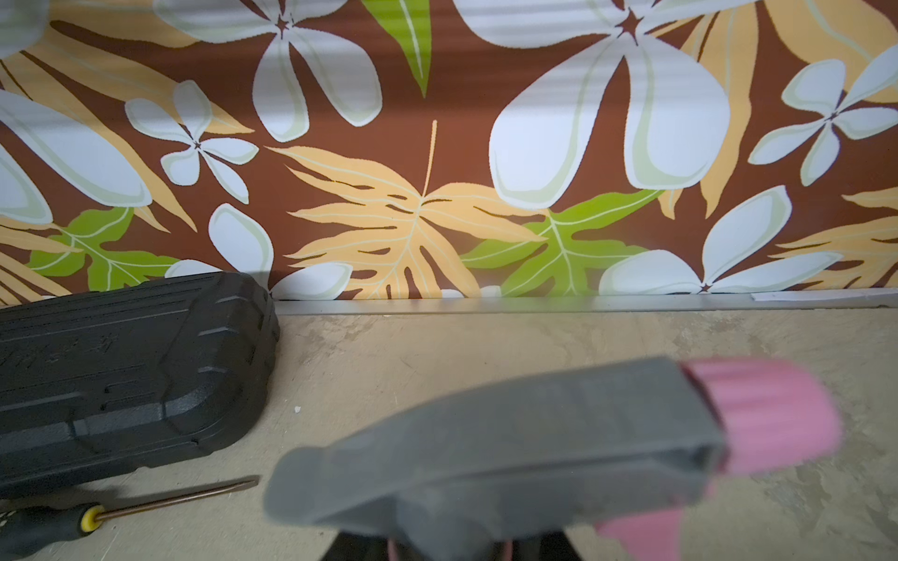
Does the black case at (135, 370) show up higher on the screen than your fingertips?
yes
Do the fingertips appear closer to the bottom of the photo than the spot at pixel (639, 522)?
no
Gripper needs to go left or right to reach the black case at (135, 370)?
left
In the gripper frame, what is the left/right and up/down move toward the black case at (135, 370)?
left: 215 millimeters, down: 60 millimeters
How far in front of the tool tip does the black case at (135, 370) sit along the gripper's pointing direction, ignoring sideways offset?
~102 millimeters
